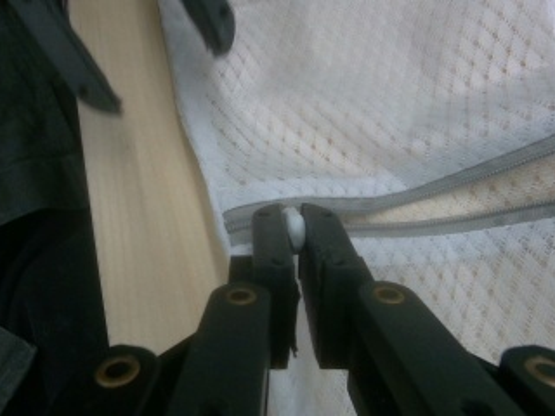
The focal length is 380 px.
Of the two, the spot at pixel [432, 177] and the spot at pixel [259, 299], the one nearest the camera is the spot at pixel [259, 299].
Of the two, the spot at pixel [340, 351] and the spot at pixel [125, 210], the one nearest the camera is the spot at pixel [340, 351].
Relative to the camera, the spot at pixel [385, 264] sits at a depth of 140 mm.
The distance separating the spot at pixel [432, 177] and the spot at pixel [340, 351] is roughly 92 mm.
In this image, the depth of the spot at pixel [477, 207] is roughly 141 mm.
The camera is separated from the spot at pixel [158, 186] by 157 mm.
